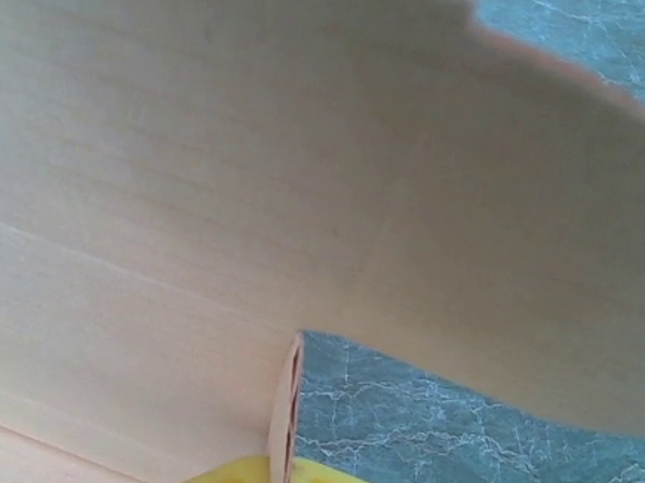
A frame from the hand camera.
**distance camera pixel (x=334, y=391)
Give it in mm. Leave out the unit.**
206

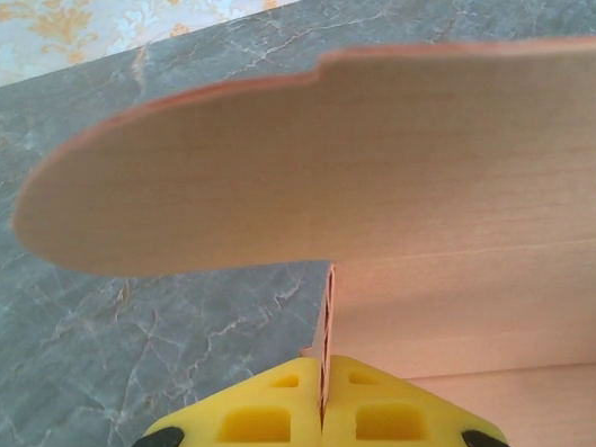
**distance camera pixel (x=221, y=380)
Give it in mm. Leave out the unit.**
189

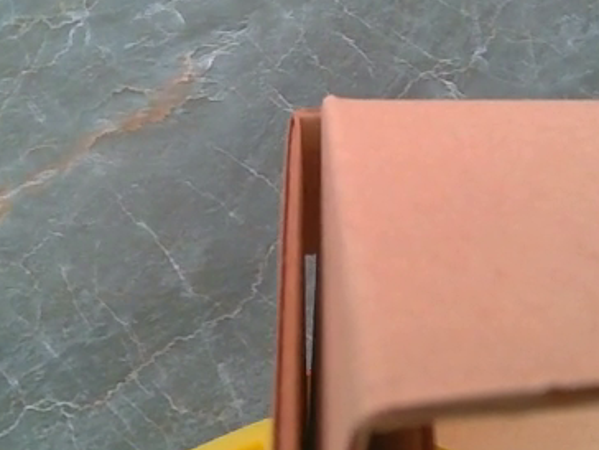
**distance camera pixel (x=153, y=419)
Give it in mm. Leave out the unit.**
133

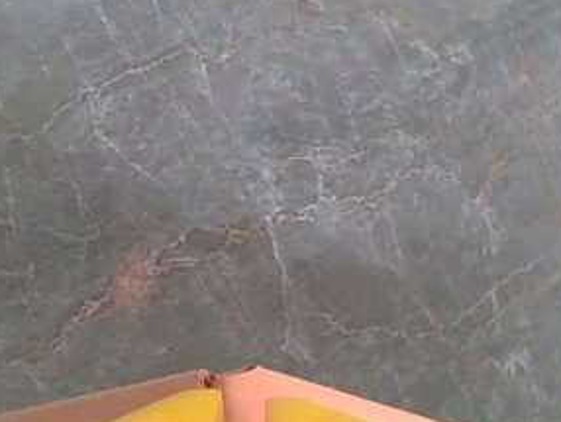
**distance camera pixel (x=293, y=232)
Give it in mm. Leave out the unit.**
272

